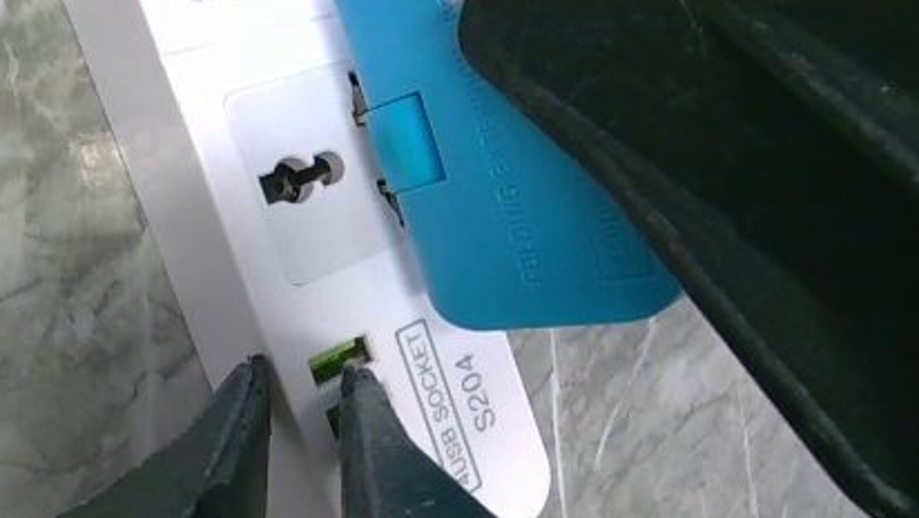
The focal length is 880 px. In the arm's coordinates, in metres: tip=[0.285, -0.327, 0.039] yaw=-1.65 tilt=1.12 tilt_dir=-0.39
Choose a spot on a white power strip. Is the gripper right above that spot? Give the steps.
White power strip: pixel (199, 7)
Spot straight below the gripper: (308, 384)
Offset right in the image ≈ -0.025 m
Offset up in the image ≈ 0.059 m
Image right, in the arm's axes = (cos(yaw), sin(yaw)) = (cos(-1.65), sin(-1.65)) = (-0.079, -0.997)
Image up, in the arm's axes = (-sin(yaw), cos(yaw)) = (0.997, -0.079)
Move = offset right × image right + offset up × image up = -0.025 × (-0.079, -0.997) + 0.059 × (0.997, -0.079) = (0.061, 0.020) m
Target = tip + move = (0.285, -0.327) + (0.061, 0.020) = (0.346, -0.307) m
Distance to move = √(0.061² + 0.020²) = 0.064 m
Lined up (within 0.02 m)? 0.064 ≥ 0.02, so no
